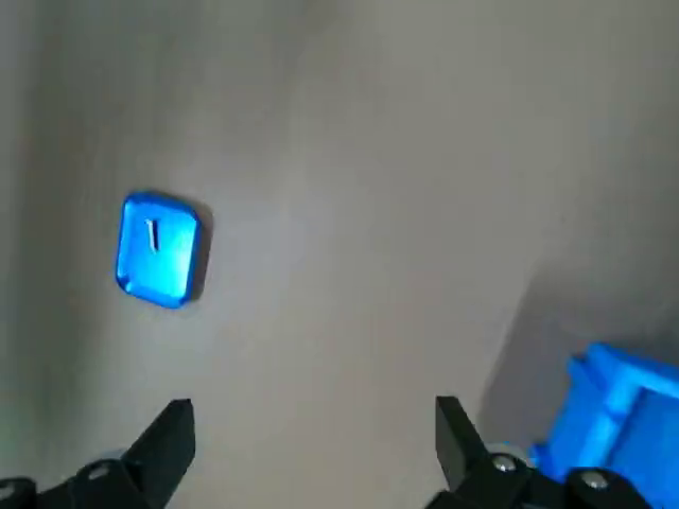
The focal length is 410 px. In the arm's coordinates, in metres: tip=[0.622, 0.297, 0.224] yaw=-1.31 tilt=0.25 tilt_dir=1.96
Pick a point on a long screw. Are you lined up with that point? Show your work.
Long screw: at (155, 235)
Going straight down, the gripper lands at: (393, 280)
Gap right in the image: about -0.238 m
Gap up in the image: about 0.039 m
Image right, in the arm's axes = (cos(yaw), sin(yaw)) = (cos(-1.31), sin(-1.31)) = (0.258, -0.966)
Image up, in the arm's axes = (-sin(yaw), cos(yaw)) = (0.966, 0.258)
Move = gap right * image right + gap up * image up = -0.238 * (0.258, -0.966) + 0.039 * (0.966, 0.258) = (-0.024, 0.240) m
New position = tip + move = (0.622, 0.297) + (-0.024, 0.240) = (0.598, 0.537) m
Length of the move = sqrt((-0.024)^2 + 0.240^2) = 0.241 m
Lined up (within 0.02 m)? 0.241 >= 0.02, so no
